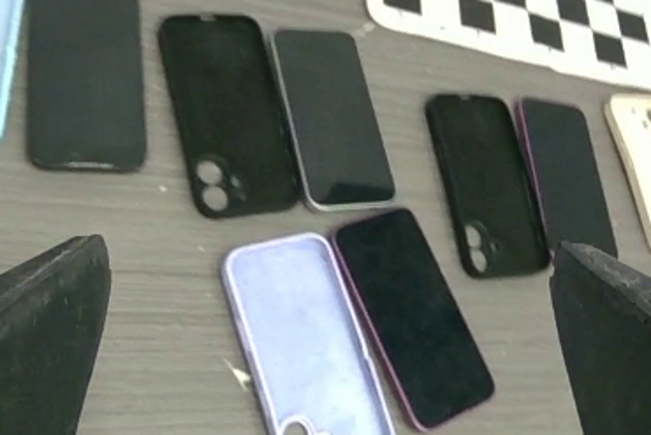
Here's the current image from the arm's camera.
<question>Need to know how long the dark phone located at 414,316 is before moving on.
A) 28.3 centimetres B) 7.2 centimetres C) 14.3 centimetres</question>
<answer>C</answer>
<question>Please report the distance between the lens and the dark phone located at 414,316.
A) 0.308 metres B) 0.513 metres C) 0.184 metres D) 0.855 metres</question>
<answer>B</answer>
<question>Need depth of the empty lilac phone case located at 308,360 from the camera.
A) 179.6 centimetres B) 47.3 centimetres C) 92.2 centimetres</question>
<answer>B</answer>
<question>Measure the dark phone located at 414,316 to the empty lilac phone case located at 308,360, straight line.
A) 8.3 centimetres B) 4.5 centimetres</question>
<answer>A</answer>
